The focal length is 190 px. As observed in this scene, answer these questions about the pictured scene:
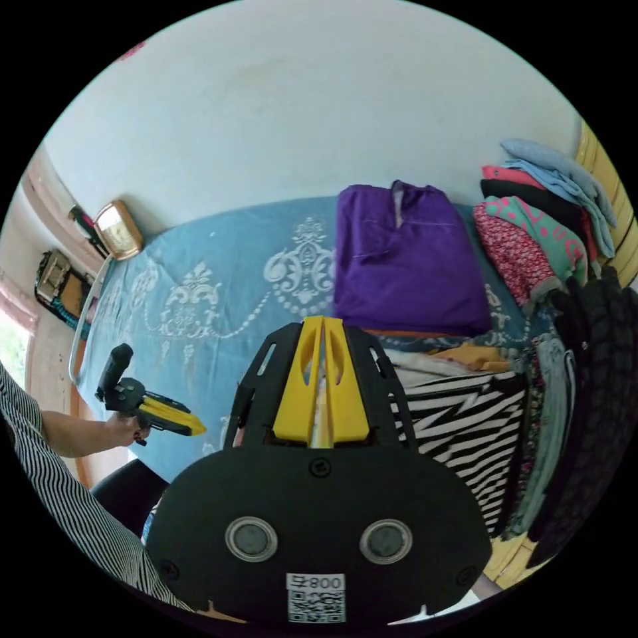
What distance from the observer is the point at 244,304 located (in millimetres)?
510

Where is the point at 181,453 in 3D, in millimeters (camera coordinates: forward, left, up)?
(361, 401, -376)

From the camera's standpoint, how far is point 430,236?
0.378 meters

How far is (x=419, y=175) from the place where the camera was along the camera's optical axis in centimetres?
50.6

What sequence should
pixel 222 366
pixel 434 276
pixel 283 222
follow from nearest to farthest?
pixel 434 276 < pixel 222 366 < pixel 283 222

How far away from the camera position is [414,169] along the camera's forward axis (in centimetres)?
48.7

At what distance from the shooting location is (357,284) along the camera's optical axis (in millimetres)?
375

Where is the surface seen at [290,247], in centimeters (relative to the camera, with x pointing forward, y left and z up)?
(56.2, 9.9, 23.8)

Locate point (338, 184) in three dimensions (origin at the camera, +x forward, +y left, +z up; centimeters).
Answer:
(59.9, -6.5, 52.9)

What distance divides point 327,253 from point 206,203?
66.3 centimetres

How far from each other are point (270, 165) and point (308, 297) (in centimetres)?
54.0

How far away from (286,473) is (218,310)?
0.570 metres

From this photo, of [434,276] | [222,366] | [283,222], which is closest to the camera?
[434,276]

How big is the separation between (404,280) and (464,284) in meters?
0.151

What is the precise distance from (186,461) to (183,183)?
1042mm

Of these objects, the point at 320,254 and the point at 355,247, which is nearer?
the point at 355,247

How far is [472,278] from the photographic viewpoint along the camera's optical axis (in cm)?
33.9

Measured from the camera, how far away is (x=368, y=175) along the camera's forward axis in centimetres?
55.2

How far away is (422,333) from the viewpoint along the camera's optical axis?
1.178ft

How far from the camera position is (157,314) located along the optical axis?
552 mm

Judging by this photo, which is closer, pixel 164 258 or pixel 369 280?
pixel 369 280

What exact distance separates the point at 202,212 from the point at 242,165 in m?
0.350
